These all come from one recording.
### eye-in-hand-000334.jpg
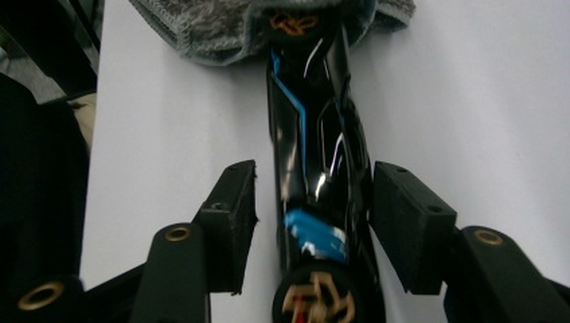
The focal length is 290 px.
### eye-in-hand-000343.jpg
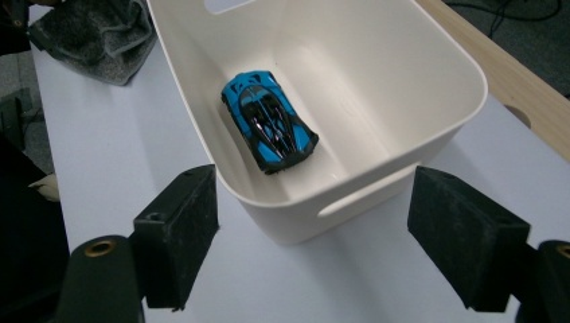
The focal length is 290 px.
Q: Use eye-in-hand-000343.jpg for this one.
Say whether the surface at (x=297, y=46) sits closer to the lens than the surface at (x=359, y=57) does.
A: No
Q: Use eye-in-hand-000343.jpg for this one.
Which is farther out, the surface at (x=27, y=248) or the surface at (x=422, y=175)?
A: Farther: the surface at (x=27, y=248)
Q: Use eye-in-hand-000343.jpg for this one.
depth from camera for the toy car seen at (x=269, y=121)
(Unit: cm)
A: I'd estimate 31.2 cm.
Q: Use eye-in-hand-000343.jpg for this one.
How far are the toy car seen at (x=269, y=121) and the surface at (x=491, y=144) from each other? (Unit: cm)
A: Best guess: 24.9 cm.
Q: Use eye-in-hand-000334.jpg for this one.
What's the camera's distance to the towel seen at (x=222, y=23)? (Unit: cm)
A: 12.1 cm.
